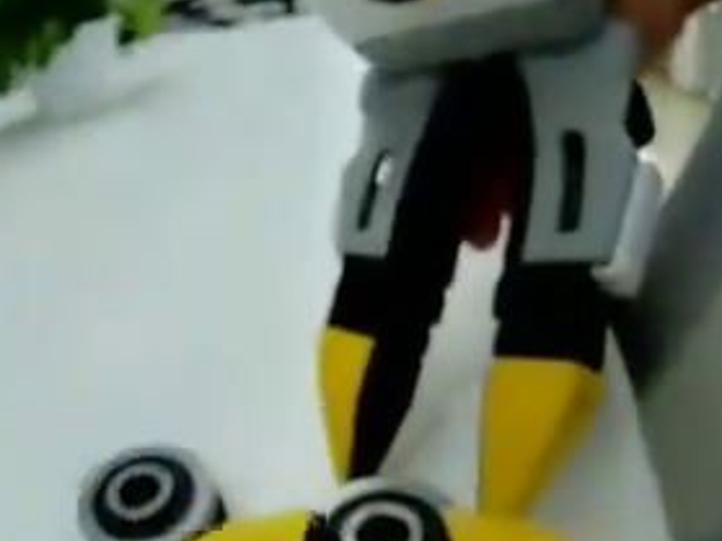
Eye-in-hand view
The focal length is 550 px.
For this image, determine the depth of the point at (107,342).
Looks like 23.1 cm.

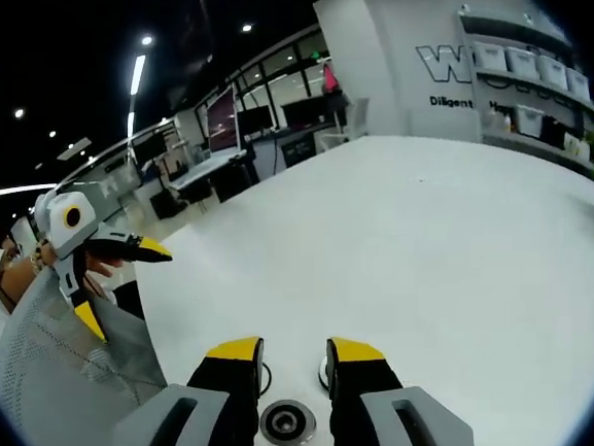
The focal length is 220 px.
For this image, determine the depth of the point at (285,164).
Looks like 218.4 cm.

